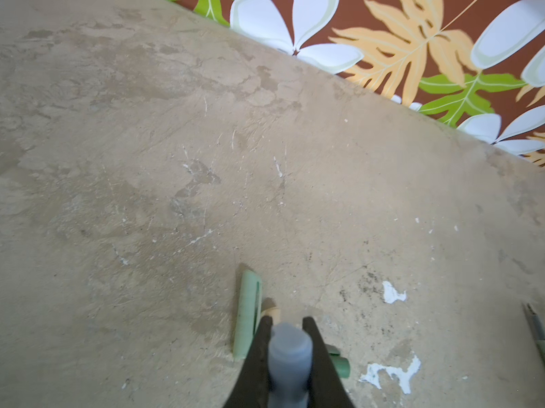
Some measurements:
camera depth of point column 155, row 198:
20cm
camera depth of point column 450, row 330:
23cm
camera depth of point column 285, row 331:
7cm
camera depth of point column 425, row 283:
25cm
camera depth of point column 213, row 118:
26cm
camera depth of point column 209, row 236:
20cm
